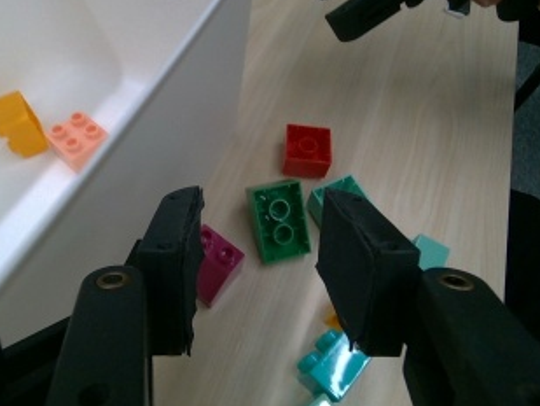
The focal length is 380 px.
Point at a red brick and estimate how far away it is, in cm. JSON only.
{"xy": [308, 149], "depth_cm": 27.7}
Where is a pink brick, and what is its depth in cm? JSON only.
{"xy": [77, 139], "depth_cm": 25.7}
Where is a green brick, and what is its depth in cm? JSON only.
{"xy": [280, 221], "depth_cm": 24.6}
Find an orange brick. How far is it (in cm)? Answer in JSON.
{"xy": [20, 123], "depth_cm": 25.0}
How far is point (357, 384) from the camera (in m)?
0.215
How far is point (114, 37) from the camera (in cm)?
29.1
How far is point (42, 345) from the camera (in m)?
0.066
